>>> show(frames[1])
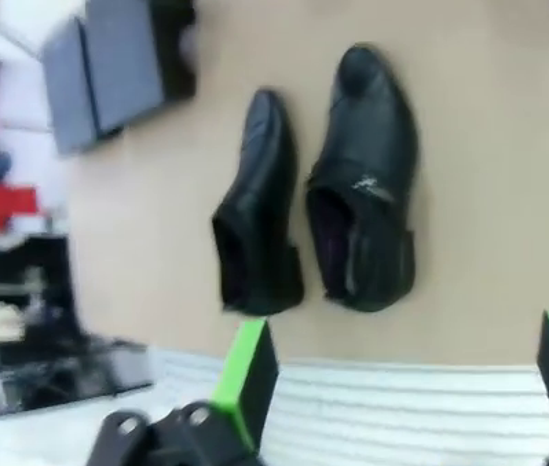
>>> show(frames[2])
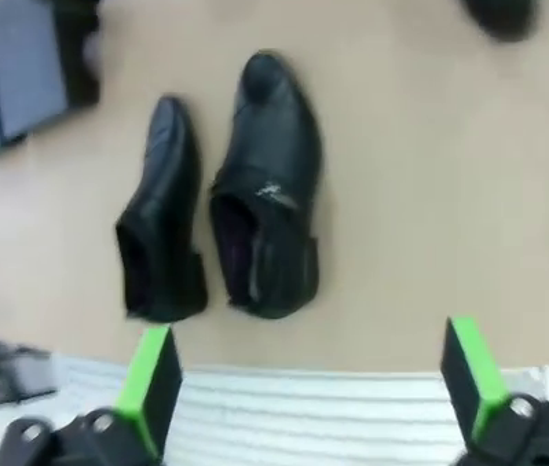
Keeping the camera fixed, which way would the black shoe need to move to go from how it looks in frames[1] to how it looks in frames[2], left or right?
left

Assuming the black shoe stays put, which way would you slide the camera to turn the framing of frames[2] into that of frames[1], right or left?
left

